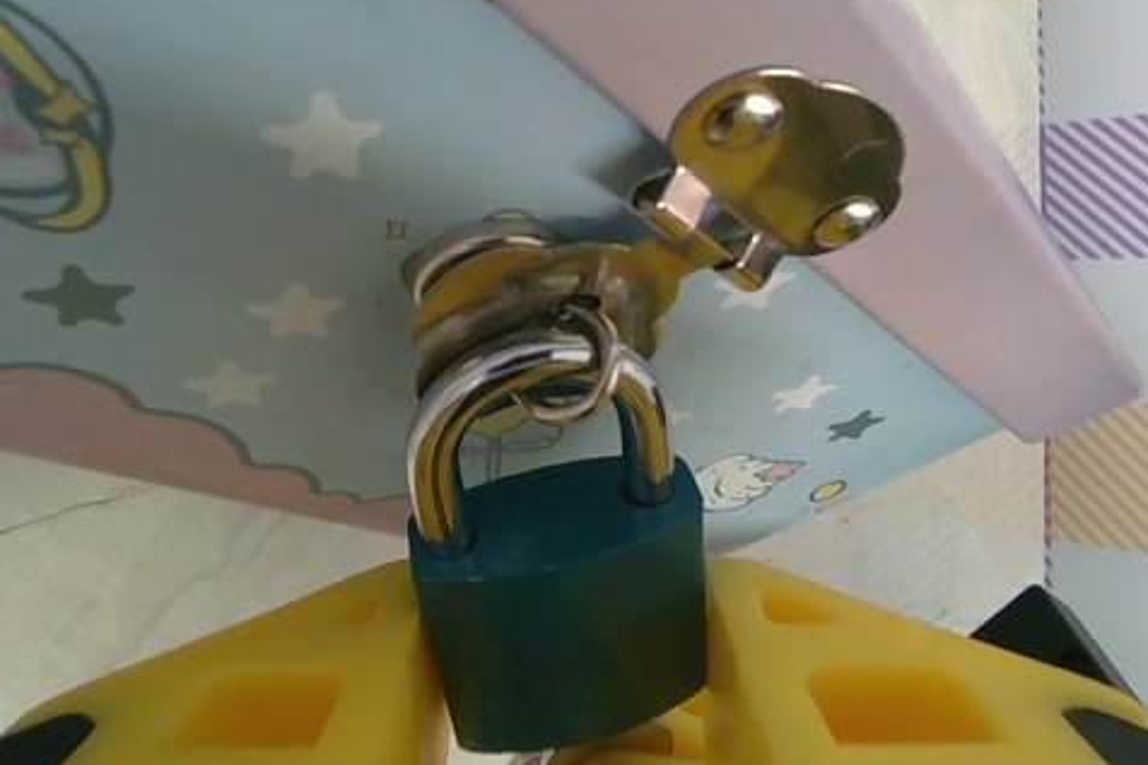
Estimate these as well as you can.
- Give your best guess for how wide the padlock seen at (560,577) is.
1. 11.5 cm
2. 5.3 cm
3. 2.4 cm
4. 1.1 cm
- 3
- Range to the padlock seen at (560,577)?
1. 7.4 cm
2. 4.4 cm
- 1
